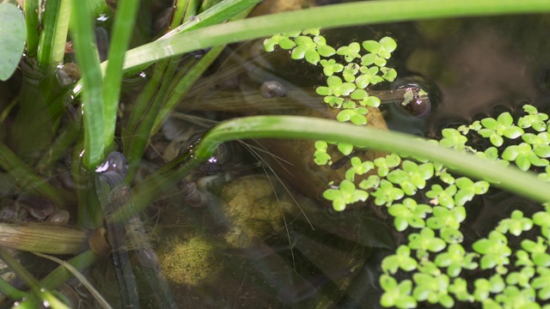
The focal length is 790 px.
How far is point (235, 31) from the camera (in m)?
0.17
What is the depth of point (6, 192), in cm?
22.1
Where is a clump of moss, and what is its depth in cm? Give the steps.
Location: (189, 261)
Edges: (159, 260), (219, 263)
Apparent size = sqrt((219 - 159)**2 + (263 - 260)**2) = 60 px
Actual size ~ 1.7 cm
Depth = focal length * actual size / apparent size = 790 * 1.7 / 60 = 22.4 cm
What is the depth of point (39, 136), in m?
0.23
